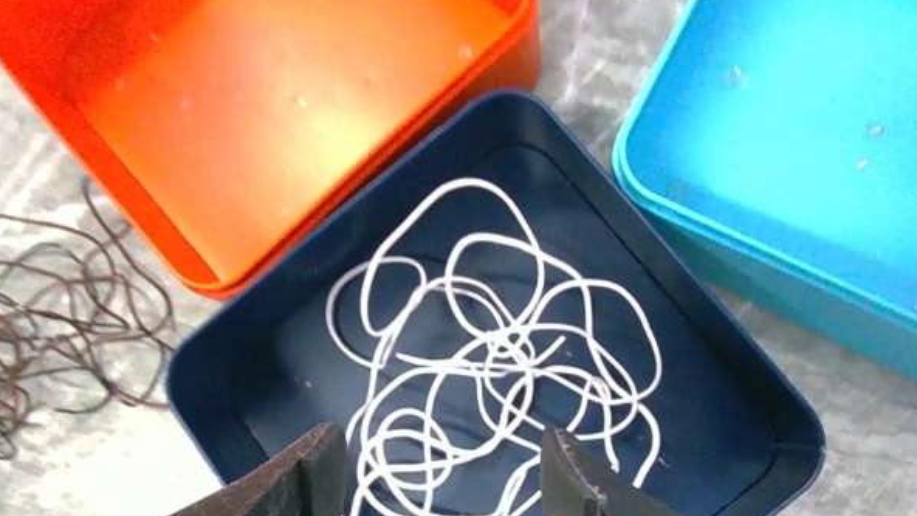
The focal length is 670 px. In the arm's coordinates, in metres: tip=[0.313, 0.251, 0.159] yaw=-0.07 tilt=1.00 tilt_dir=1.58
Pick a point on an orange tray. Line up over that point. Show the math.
Orange tray: at (234, 99)
Going straight down, the gripper lands at: (498, 442)
Gap right in the image ≈ -0.128 m
Gap up in the image ≈ 0.165 m
Image right, in the arm's axes = (cos(yaw), sin(yaw)) = (cos(-0.07), sin(-0.07)) = (0.998, -0.070)
Image up, in the arm's axes = (-sin(yaw), cos(yaw)) = (0.070, 0.998)
Move = gap right × image right + gap up × image up = -0.128 × (0.998, -0.070) + 0.165 × (0.070, 0.998) = (-0.116, 0.174) m
New position = tip + move = (0.313, 0.251) + (-0.116, 0.174) = (0.197, 0.425) m
Distance to move = √((-0.116)² + 0.174²) = 0.209 m
Lined up before moving (within 0.02 m)? 0.209 ≥ 0.02, so no
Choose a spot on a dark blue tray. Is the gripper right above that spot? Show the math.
Dark blue tray: at (265, 381)
Going straight down, the gripper lands at: (498, 442)
Gap right in the image ≈ -0.108 m
Gap up in the image ≈ 0.028 m
Image right, in the arm's axes = (cos(yaw), sin(yaw)) = (cos(-0.07), sin(-0.07)) = (0.998, -0.070)
Image up, in the arm's axes = (-sin(yaw), cos(yaw)) = (0.070, 0.998)
Move = gap right × image right + gap up × image up = -0.108 × (0.998, -0.070) + 0.028 × (0.070, 0.998) = (-0.106, 0.036) m
New position = tip + move = (0.313, 0.251) + (-0.106, 0.036) = (0.207, 0.287) m
Distance to move = √((-0.106)² + 0.036²) = 0.112 m
Lined up (within 0.02 m)? 0.112 ≥ 0.02, so no
